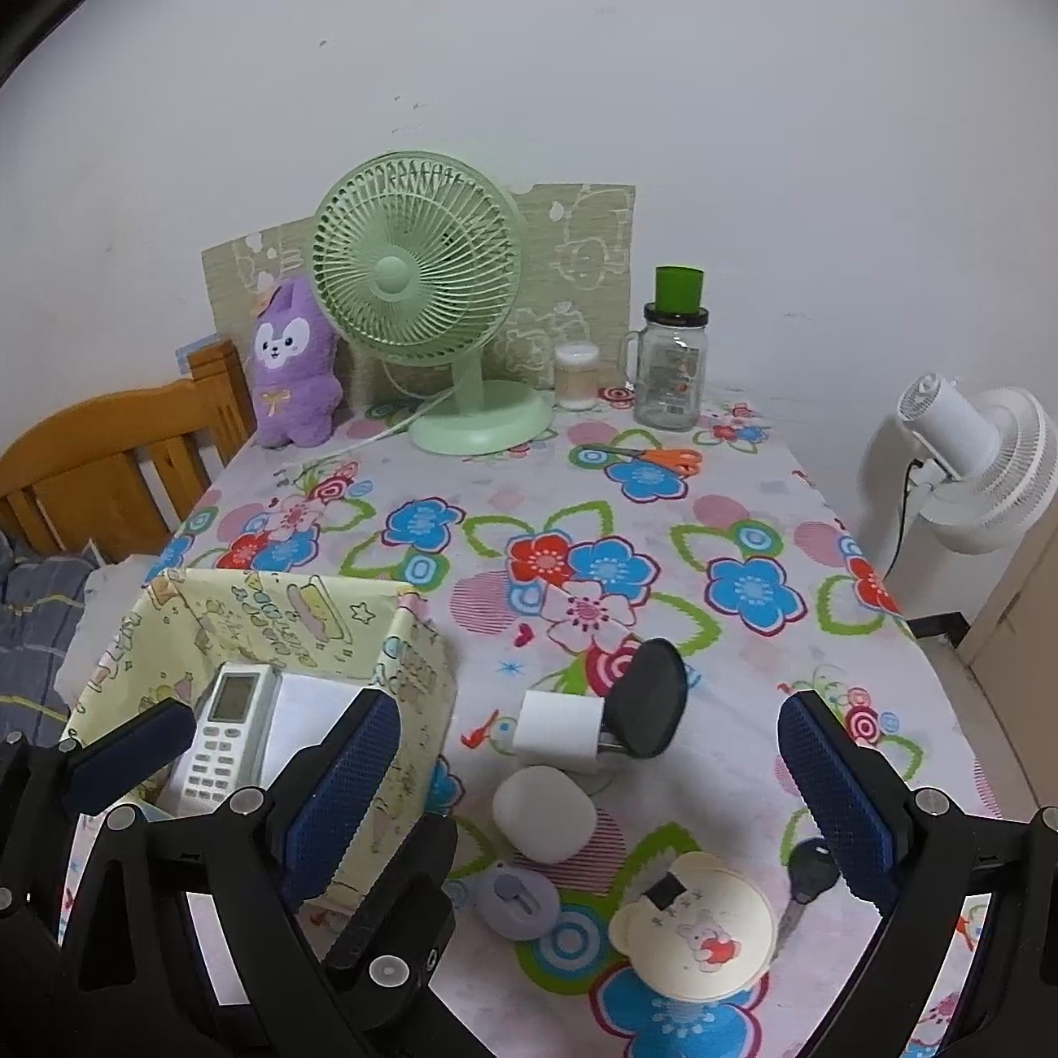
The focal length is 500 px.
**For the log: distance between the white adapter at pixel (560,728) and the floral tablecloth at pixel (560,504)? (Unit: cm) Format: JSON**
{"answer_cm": 24.4}

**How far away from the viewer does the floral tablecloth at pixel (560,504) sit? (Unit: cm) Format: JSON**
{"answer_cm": 46.3}

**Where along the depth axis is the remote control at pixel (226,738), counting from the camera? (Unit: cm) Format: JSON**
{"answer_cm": 23.5}

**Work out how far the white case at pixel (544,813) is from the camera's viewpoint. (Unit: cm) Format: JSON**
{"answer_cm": 23.3}

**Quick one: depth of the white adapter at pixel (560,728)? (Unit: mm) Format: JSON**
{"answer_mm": 265}

